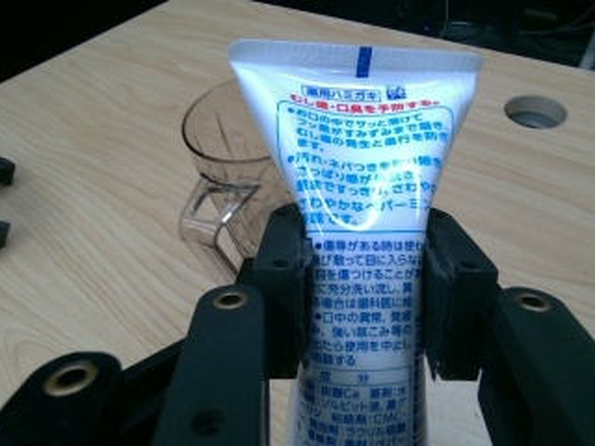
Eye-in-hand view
the surface at [504, 381] ↔ the surface at [103, 56] distance: 58.1 centimetres.
the surface at [523, 171] camera depth: 28.8 centimetres.
the surface at [571, 62] camera distance: 148.8 centimetres.
the surface at [571, 62] to the surface at [114, 99] dist: 170.9 centimetres.
